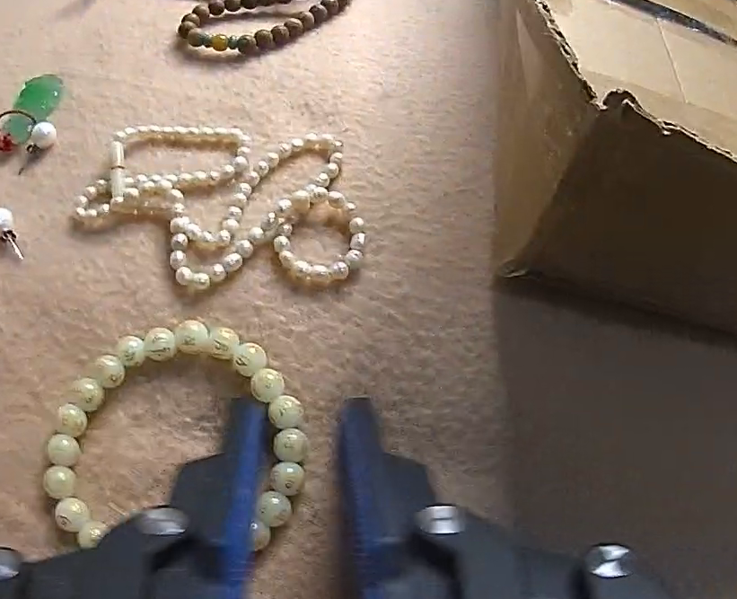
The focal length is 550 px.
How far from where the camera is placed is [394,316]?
0.135m

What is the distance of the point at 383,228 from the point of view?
5.74 inches

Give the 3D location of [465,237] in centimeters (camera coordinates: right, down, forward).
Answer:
(2.6, -1.6, 14.7)

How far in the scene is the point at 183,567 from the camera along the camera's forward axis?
0.072 metres

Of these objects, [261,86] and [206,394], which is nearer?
[206,394]

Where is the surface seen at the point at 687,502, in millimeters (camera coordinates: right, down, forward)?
(84, 53, 119)

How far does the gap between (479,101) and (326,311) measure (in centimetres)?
9.1

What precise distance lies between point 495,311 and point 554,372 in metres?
0.022

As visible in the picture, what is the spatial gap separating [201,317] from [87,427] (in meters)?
0.039

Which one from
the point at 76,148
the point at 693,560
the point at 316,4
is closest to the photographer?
the point at 693,560

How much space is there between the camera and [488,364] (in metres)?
0.132

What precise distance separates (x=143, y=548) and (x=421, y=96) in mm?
152

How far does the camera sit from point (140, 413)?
11.8 centimetres

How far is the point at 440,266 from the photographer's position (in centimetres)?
14.2

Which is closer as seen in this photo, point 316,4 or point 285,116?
point 285,116

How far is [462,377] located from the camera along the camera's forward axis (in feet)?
0.424

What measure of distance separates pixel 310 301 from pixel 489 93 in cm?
9.7

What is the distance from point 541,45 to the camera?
95 mm

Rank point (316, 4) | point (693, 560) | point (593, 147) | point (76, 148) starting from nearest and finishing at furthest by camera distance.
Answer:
point (593, 147), point (693, 560), point (76, 148), point (316, 4)

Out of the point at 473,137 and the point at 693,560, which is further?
the point at 473,137

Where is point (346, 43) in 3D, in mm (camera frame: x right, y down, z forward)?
(-6, -90, 179)

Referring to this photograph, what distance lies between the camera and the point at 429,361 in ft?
0.428

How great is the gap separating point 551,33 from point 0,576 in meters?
0.128
